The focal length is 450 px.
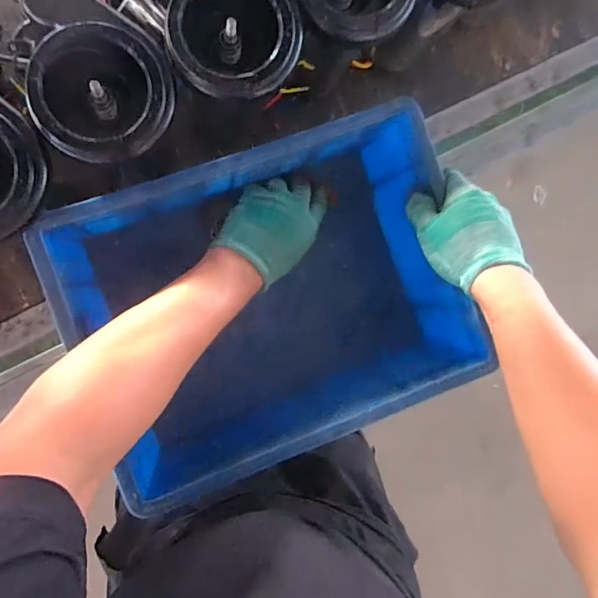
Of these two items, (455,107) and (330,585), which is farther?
(455,107)

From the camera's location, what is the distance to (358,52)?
22.70 inches

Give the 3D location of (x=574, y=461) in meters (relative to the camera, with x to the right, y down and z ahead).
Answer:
(0.202, 0.119, 0.355)

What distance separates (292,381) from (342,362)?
2.78 inches

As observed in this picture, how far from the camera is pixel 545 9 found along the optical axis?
0.640m

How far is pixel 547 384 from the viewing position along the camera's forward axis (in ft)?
1.232

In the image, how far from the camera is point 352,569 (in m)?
0.356

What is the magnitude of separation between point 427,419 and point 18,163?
1.184 metres

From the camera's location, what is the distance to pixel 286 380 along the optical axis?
1.958ft

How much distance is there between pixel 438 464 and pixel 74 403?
116.4cm

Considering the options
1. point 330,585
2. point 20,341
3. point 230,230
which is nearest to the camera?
point 330,585

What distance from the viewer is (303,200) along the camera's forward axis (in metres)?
0.491

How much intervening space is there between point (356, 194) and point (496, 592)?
1.050 m

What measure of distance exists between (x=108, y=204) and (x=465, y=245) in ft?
1.098

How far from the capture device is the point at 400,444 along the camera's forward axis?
129.4cm

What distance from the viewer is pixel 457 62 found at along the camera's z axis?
0.620 meters

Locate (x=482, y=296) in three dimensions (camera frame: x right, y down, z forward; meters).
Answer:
(0.162, -0.004, 0.417)

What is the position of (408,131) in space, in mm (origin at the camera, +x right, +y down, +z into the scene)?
(110, -174, 467)

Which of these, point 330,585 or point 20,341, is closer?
point 330,585

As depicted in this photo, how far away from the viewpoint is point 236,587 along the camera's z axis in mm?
338

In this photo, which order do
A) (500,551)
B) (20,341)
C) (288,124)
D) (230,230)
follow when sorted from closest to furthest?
(230,230), (20,341), (288,124), (500,551)

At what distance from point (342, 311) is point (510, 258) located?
0.755ft

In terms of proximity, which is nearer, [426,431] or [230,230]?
[230,230]
